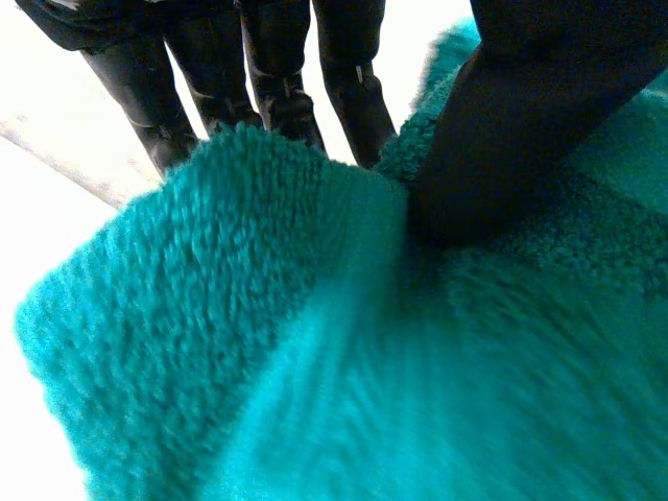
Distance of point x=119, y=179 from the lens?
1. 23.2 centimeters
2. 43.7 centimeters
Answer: 2
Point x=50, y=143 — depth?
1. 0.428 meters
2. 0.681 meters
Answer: 1
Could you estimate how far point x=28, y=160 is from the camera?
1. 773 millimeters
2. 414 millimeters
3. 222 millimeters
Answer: 2
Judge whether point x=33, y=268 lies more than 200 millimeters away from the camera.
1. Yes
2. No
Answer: 1
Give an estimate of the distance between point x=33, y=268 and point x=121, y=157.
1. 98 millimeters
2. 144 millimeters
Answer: 2
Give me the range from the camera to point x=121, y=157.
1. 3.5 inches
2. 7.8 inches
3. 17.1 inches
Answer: 3
